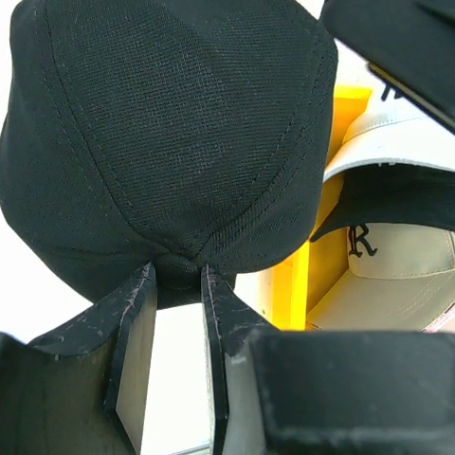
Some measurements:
To reach the black hat at (167, 130), does the white hat at (392, 133) need to go left or right, judging by the image?
1. left
2. right
1. left
Horizontally in the photo, is the path from the black hat at (167, 130) to the tan hat at (407, 277) to the right or to the left?
1. right
2. left
1. right
Does a forward translation of 90 millimeters leave the gripper's fingertips short of the point level with the white hat at (392, 133)?
1. Yes
2. No
1. Yes
